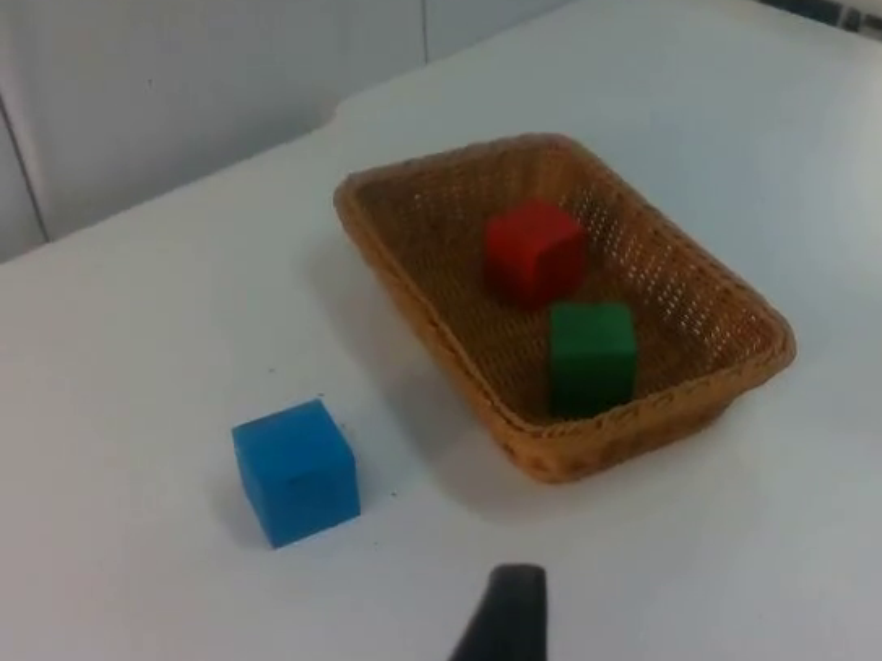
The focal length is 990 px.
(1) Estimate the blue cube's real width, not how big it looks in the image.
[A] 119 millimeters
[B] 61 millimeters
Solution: B
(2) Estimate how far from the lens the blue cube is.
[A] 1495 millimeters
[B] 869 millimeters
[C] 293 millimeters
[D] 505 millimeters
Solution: D
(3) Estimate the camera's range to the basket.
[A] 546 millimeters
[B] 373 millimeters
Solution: A
